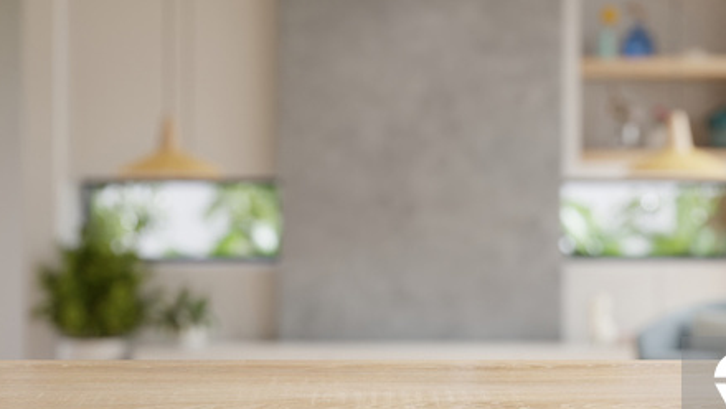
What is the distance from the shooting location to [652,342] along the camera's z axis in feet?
20.5

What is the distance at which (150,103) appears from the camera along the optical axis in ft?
25.0

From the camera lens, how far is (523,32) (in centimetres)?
732

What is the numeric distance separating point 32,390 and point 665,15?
7309 mm

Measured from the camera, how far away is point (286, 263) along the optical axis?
7.49 metres

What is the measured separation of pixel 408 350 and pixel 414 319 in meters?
0.30

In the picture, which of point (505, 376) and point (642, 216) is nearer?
point (505, 376)

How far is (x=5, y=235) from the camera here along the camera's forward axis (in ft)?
27.8

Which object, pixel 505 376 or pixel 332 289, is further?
pixel 332 289

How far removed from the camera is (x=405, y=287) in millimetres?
7451

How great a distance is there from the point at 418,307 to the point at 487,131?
1128 mm

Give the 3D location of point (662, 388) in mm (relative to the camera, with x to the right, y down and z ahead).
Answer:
(255, 157, 1053)

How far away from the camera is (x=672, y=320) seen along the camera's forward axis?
6.41 m

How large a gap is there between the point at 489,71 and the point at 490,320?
1477mm

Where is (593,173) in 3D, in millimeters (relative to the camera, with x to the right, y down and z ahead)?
(1392, -185, 7506)

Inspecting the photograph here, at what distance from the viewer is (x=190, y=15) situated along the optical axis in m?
7.61

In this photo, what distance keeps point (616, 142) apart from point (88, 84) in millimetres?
3274

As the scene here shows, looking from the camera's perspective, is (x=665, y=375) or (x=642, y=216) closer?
(x=665, y=375)

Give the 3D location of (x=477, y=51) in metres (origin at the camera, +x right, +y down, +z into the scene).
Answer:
(0.68, -0.90, 7.36)

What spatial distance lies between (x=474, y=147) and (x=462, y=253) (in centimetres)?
63

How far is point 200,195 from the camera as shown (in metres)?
7.89
